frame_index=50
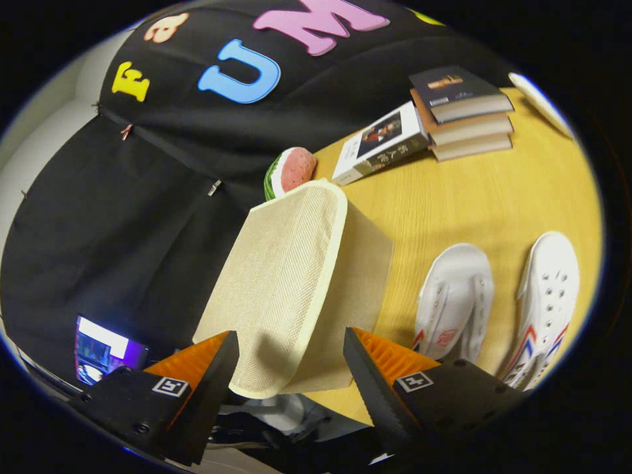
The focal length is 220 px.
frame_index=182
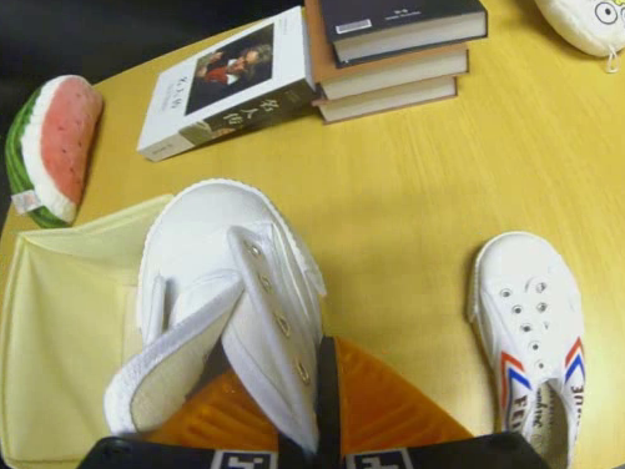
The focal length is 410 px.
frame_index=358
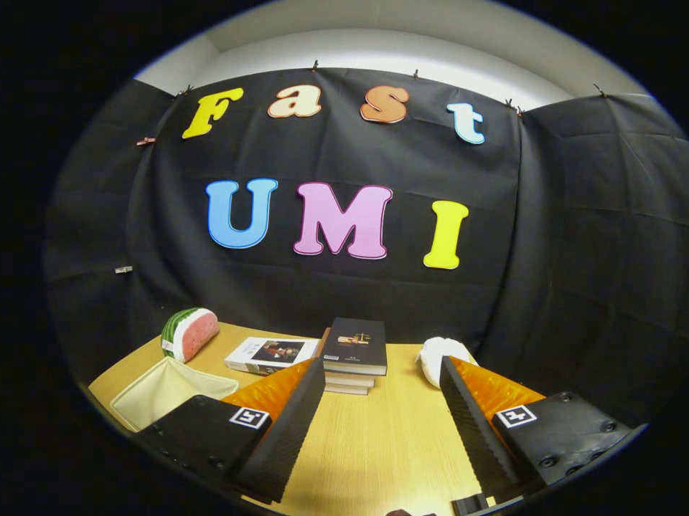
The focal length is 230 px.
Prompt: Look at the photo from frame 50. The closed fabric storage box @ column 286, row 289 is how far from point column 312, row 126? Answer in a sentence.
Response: It's about 795 millimetres.

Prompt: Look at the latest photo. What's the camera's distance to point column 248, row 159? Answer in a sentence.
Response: Point column 248, row 159 sits about 876 millimetres away.

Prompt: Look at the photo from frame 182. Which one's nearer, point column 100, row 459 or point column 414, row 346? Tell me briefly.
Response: Point column 100, row 459, I think.

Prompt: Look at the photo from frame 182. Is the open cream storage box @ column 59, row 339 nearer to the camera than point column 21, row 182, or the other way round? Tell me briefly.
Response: the open cream storage box @ column 59, row 339

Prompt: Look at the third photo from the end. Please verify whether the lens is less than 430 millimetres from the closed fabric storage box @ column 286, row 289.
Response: yes

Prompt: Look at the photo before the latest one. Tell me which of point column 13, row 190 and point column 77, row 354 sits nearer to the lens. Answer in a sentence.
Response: Point column 77, row 354 is closer.

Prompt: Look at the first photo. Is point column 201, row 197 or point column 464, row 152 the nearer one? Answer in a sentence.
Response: Point column 464, row 152 is nearer the lens.

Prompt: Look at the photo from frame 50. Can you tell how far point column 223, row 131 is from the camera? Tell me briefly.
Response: Approximately 835 millimetres.

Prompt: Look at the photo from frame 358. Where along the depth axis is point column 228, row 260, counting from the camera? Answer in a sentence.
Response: That's 928 millimetres.

